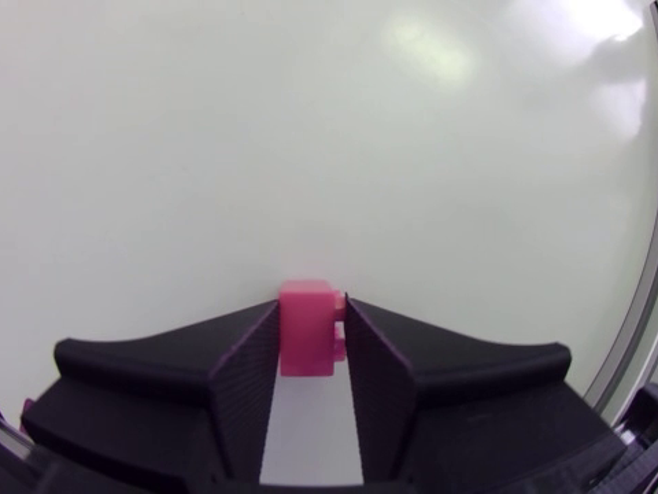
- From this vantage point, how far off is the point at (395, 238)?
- approximately 0.141 m
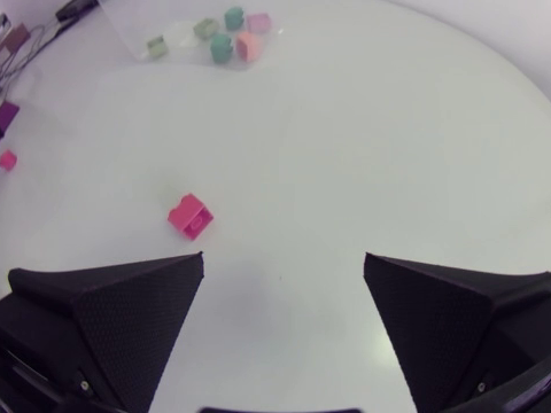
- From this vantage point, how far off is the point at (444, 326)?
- approximately 0.051 m
